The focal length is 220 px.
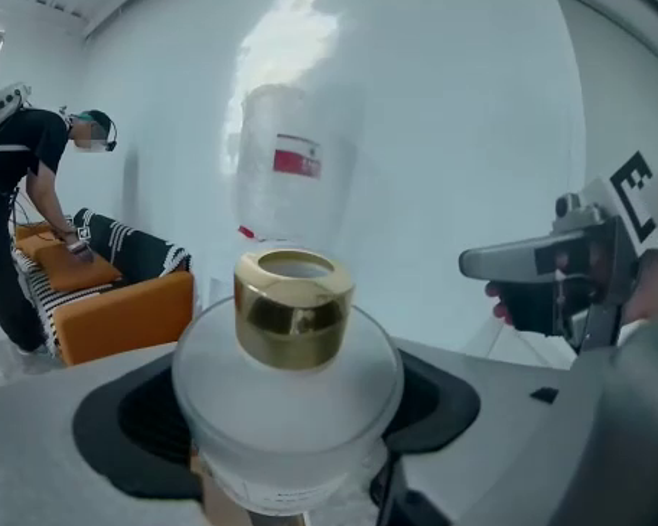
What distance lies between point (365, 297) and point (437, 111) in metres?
0.734

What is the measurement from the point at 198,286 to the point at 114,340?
19.80 inches

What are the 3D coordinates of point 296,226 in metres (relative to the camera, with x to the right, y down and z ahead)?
(-0.104, -0.118, 0.701)

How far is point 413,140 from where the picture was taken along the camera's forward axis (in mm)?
696

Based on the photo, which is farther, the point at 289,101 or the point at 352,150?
the point at 352,150

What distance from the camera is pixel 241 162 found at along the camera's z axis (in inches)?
21.89

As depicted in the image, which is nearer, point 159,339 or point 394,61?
point 394,61

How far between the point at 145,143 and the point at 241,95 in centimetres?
77.2

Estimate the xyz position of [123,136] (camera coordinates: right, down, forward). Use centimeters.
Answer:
(-142.1, -88.0, 94.6)

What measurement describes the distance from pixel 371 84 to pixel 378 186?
0.393 metres

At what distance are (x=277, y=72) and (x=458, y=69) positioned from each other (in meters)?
0.721

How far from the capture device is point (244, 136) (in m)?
0.536

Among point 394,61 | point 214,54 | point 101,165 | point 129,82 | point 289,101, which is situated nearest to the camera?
point 289,101

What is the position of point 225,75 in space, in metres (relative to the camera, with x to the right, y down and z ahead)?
(-0.459, -0.906, 0.741)

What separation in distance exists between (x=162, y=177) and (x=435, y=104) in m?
1.374

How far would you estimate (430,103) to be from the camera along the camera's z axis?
647 mm

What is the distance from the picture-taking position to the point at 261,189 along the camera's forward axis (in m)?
0.567

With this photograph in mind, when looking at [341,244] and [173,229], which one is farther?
[173,229]

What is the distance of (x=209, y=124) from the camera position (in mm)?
819

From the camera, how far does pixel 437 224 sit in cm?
75.3

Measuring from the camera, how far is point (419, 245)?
786 mm

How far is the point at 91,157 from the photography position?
1.054m

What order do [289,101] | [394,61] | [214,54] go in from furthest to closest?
[214,54] > [394,61] > [289,101]
